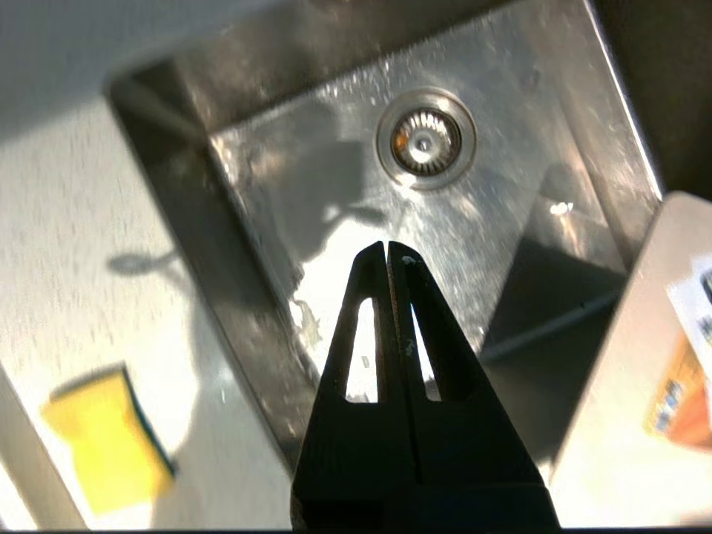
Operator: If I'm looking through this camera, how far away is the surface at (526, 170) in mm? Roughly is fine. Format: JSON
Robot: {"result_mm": 565}
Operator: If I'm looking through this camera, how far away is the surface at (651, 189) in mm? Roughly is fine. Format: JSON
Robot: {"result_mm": 575}
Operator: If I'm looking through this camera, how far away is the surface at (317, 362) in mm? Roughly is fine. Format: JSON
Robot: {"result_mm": 562}
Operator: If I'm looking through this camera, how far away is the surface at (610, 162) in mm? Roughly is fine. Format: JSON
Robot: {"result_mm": 570}
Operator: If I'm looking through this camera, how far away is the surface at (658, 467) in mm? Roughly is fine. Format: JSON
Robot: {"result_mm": 370}
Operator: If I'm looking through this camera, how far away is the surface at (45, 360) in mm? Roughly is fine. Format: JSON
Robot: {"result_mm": 346}
